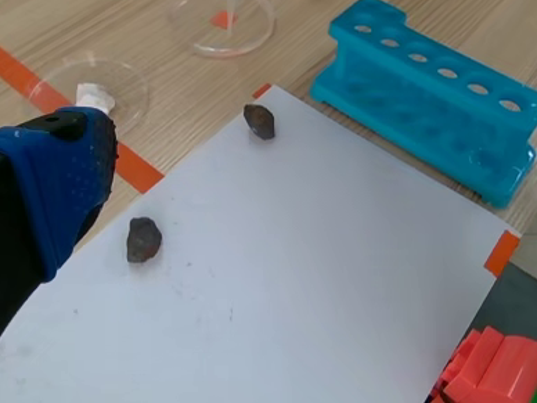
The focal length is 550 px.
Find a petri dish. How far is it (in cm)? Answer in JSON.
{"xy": [204, 27], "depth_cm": 47.4}
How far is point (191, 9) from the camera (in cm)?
49.1
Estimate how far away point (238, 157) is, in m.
0.387
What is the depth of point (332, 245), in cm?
34.5
